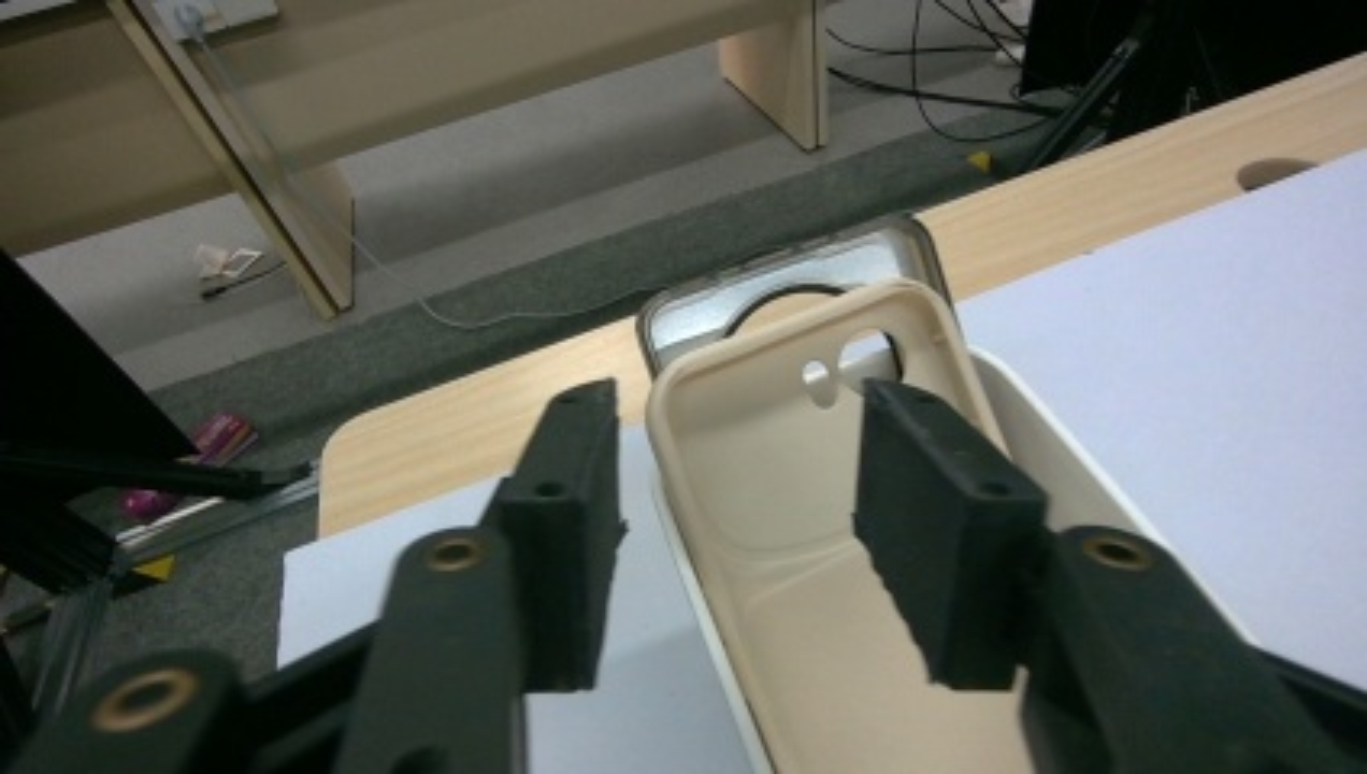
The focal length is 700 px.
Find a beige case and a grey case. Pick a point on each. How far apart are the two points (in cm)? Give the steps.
Beige case: at (807, 546), depth ≈ 17.5 cm
Grey case: at (775, 282), depth ≈ 17.7 cm
Gap across the image ≈ 6.7 cm
Depth gap = 17.7 − 17.5 = 0.2 cm
Distance = √(gap across the image² + depth gap²) = √(6.7² + 0.2²) = 6.7 cm
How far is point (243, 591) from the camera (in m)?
1.130
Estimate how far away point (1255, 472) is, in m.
0.252
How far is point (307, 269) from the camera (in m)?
1.536
